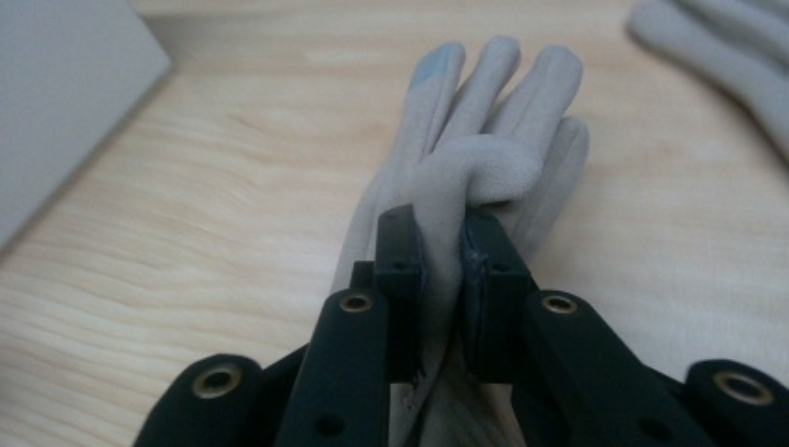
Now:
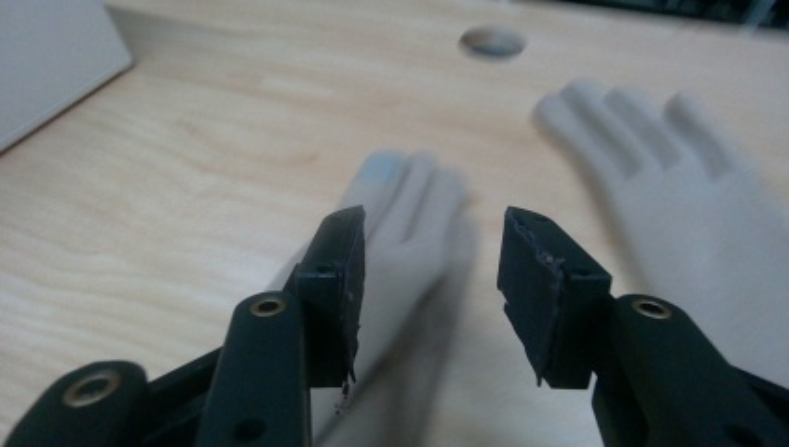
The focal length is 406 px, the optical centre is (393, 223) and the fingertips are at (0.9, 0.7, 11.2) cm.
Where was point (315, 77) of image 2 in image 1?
[360, 41]
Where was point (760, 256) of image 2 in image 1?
out of view
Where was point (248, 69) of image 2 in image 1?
[288, 48]
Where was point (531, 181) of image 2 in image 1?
[639, 109]
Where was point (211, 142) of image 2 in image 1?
[266, 131]
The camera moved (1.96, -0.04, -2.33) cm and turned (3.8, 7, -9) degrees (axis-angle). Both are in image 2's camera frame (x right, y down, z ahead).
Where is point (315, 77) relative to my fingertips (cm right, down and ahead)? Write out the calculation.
Match in image 1: (360, 41)
Lens distortion: small
With the camera's turn undone = (360, 41) rotated by (-3.8, -7, 9) degrees = (338, 64)
Parallax in x = 338 − 315 = 23 px
Pixels from centre = 338 − 393 = -55 px
Depth = (focal length × move right − pixels from centre × move ahead) ÷ parallax = (406 × 1.96 − (-55) × (-2.33)) ÷ 23 = (795.76 − 128.15) ÷ 23 = 667.61 ÷ 23 = 29.0 cm
Right of the camera = (x − centre x) × depth ÷ focal length = (315 − 393) × 29.0 ÷ 406 = -5.6 cm
Down from the camera = (y − centre y) × depth ÷ focal length = (77 − 223) × 29.0 ÷ 406 = -10.4 cm
From the fingertips = (right, down, depth) − fingertips = (-5.6, -10.4, 29.0) − (0.9, 0.7, 11.2) = (-6.5, -11.1, 17.8) cm
If I closed now, would that point be between the fingertips? no
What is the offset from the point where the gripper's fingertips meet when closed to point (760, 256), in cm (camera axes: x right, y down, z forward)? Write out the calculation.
Match in image 1: out of view, so can't triangulate
Estimated depth ≈ 18.5 cm
Right of the camera ≈ 16.9 cm
Down from the camera ≈ 1.5 cm
From the fingertips = (right, down, depth) − fingertips = (16.9, 1.5, 18.5) − (0.9, 0.7, 11.2) = (16.0, 0.8, 7.3) cm
If I closed now, would that point be between the fingertips? no
